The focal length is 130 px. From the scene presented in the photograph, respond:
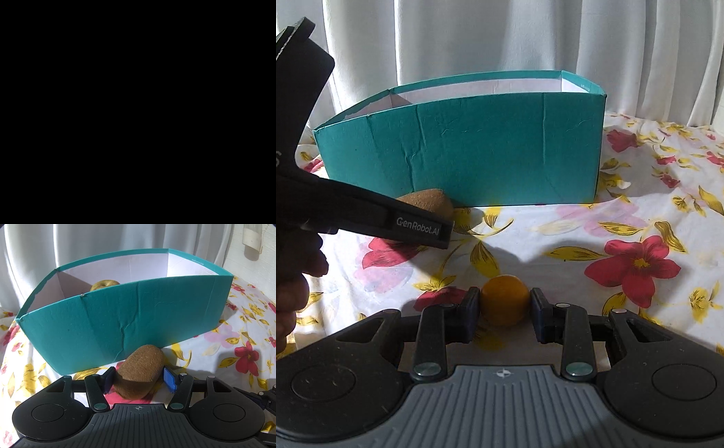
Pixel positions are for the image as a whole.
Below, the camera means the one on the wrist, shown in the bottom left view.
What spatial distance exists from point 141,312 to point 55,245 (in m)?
0.32

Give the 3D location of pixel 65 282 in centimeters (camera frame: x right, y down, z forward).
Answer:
(-16.6, -12.6, 24.4)

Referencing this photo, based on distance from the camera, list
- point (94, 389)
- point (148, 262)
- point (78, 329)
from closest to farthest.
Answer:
point (94, 389)
point (78, 329)
point (148, 262)

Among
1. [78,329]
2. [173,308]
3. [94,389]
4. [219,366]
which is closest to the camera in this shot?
[94,389]

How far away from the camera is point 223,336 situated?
0.648 feet

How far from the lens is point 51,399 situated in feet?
0.19

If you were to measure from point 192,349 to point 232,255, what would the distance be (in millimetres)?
614

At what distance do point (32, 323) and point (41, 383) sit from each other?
0.11 meters

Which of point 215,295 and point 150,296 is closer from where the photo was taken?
point 150,296

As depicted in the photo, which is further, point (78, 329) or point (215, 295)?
point (215, 295)

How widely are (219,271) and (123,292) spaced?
0.17 m

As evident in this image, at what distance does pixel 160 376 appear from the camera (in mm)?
152

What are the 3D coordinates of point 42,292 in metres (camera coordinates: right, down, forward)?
(-0.153, -0.072, 0.155)

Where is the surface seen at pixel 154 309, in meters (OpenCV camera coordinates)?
(0.017, -0.029, 0.129)

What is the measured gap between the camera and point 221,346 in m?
0.18

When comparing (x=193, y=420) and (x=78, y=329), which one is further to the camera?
(x=78, y=329)

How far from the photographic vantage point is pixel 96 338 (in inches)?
5.14

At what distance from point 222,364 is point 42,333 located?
0.763 ft

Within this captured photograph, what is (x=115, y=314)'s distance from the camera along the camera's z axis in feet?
0.39

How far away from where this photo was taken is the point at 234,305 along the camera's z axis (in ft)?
0.88

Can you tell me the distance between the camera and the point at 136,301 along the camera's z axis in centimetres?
11.5

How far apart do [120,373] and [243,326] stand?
27.3 centimetres

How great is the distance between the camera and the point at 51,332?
105mm
